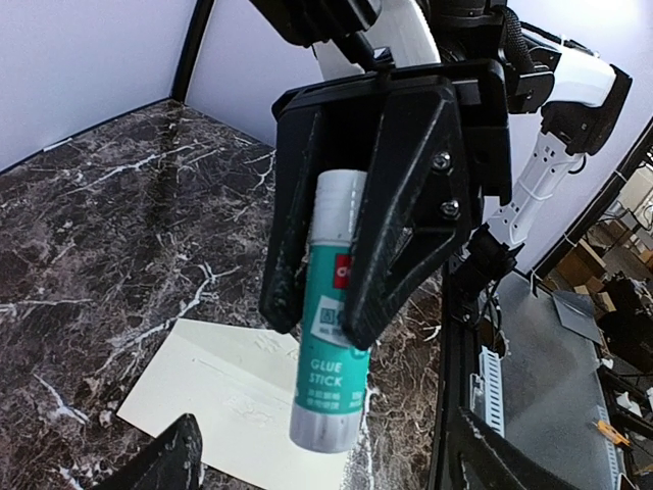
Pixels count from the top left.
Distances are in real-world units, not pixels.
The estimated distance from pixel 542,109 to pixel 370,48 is 386 mm.
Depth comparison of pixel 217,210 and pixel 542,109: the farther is pixel 217,210.
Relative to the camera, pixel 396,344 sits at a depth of 459 mm.
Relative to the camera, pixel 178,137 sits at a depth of 619 mm.
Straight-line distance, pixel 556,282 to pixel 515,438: 3257 mm.
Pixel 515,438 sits 401 mm from the camera.
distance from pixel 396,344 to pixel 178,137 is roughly 536 mm
